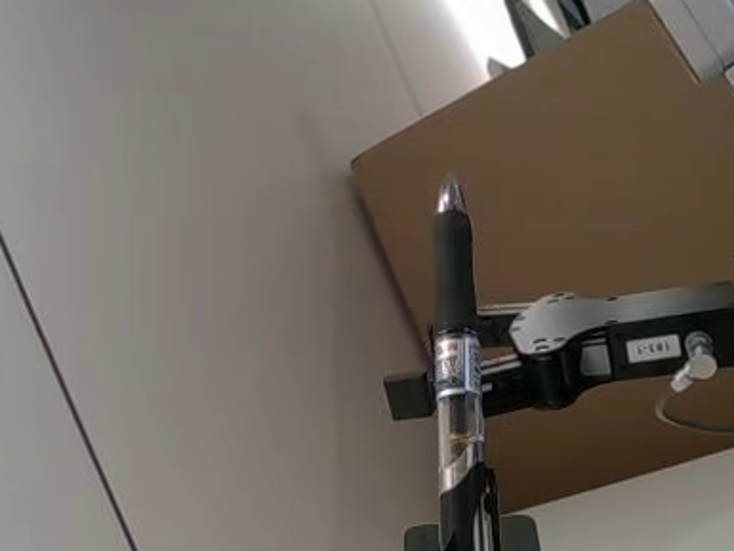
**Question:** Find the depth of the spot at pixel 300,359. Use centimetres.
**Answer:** 82.9

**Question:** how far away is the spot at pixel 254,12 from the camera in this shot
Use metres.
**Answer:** 1.039

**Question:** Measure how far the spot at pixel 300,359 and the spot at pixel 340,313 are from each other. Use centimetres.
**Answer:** 11.8

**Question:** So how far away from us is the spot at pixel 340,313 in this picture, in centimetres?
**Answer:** 93.1

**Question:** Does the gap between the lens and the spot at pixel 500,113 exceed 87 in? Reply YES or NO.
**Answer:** NO

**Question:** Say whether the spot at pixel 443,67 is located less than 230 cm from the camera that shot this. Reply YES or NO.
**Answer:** YES

